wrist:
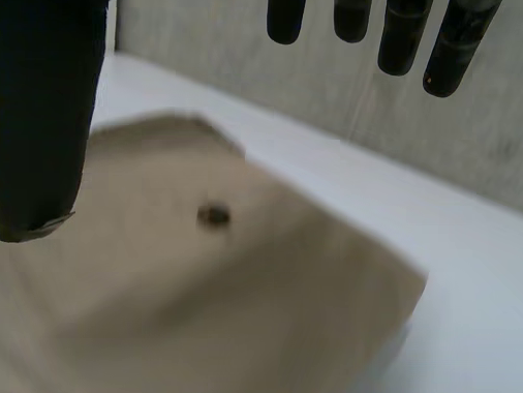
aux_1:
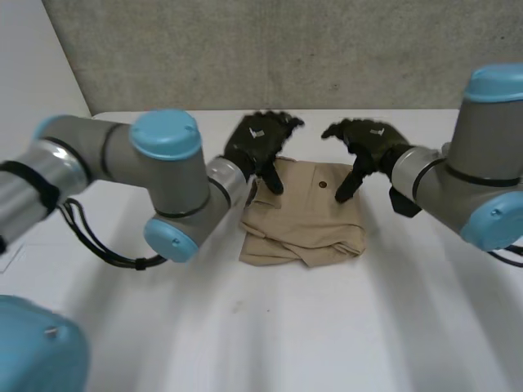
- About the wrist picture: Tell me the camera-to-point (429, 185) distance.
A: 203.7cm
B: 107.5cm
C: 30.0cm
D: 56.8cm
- D: 56.8cm
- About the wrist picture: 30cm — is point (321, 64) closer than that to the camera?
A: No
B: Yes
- A: No
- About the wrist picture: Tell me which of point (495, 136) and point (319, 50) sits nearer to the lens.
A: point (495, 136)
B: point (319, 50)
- A: point (495, 136)
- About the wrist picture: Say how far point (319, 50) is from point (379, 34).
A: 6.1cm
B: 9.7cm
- B: 9.7cm
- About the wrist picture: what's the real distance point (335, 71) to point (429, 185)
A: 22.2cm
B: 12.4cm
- A: 22.2cm
